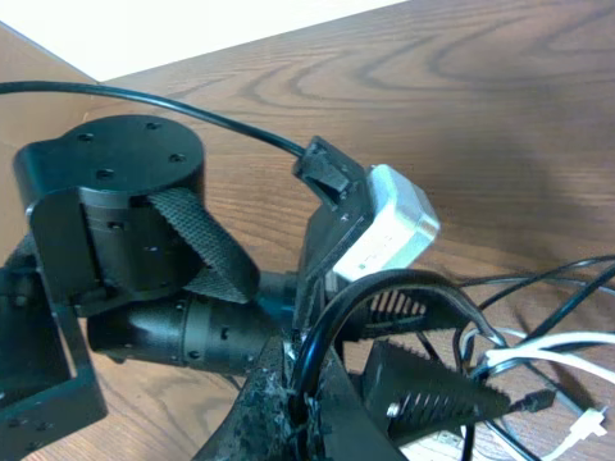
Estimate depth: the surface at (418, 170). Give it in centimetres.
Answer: Approximately 46.3cm
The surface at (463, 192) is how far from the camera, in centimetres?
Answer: Approximately 43.1cm
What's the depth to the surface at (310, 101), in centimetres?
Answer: Approximately 57.7cm
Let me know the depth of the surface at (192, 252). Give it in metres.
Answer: Approximately 0.174m
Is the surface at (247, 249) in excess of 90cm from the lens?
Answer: No
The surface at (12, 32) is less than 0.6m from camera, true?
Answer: No
